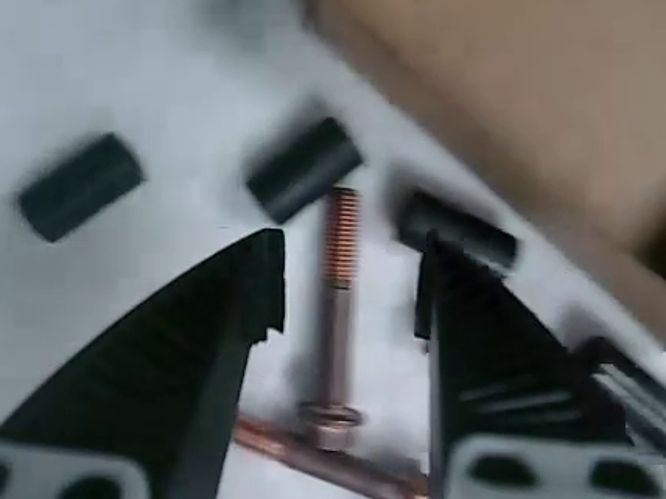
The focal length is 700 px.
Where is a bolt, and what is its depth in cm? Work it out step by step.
Pixel: (330, 418)
Endpoints: (330, 193), (330, 450)
Apparent span = 450 − 193 = 257 px
True span ≈ 7.5 cm
Distance from the camera = focal length × true span ÷ apparent span = 700 × 7.5 ÷ 257 = 20.4 cm
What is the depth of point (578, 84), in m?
0.23
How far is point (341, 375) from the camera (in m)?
0.21
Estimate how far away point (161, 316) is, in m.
0.11
